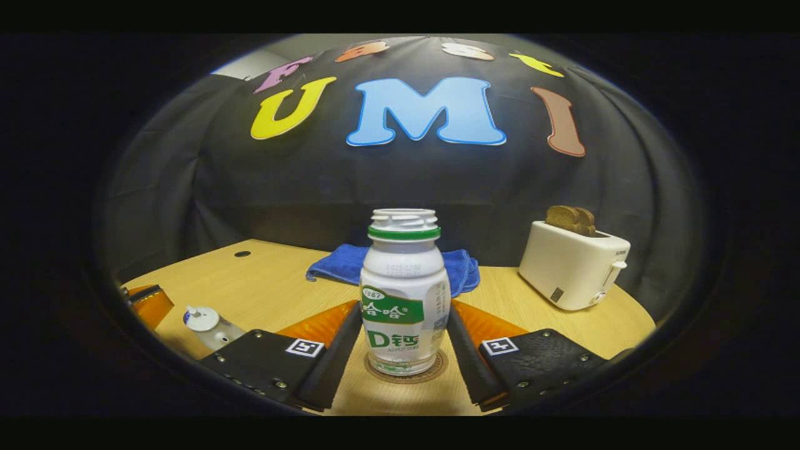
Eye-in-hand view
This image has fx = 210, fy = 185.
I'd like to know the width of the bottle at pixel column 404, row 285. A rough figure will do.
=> It measures about 0.06 meters.
